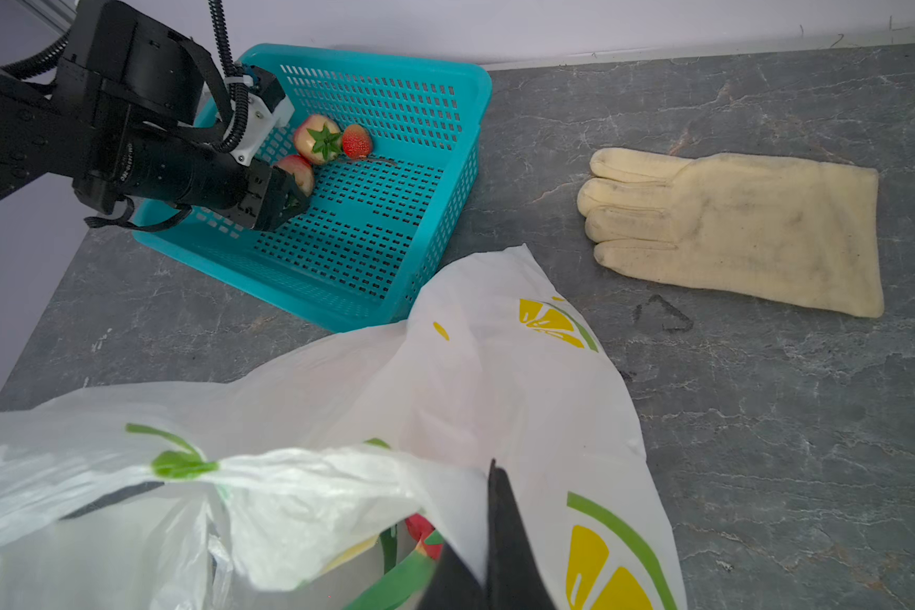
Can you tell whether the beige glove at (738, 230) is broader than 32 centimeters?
no

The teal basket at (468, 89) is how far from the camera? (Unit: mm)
roughly 346 millimeters

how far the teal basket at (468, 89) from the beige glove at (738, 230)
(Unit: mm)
roughly 283 millimeters

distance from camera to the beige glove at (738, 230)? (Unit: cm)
roughly 32.4 centimeters

